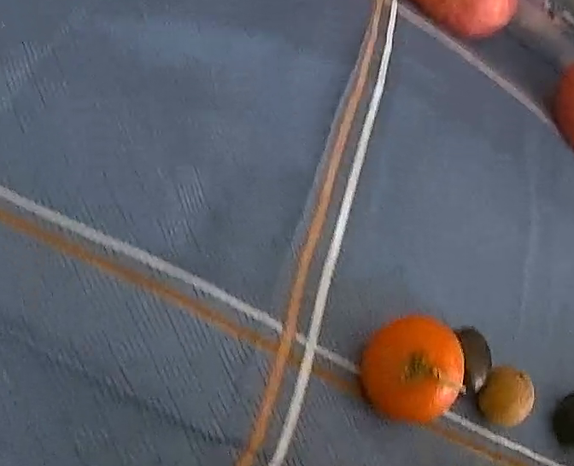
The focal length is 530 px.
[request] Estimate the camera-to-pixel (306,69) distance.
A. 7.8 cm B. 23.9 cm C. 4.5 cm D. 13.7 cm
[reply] B
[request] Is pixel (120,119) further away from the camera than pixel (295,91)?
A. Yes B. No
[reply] B
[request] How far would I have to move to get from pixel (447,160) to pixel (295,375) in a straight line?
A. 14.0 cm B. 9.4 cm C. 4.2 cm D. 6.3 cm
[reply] A
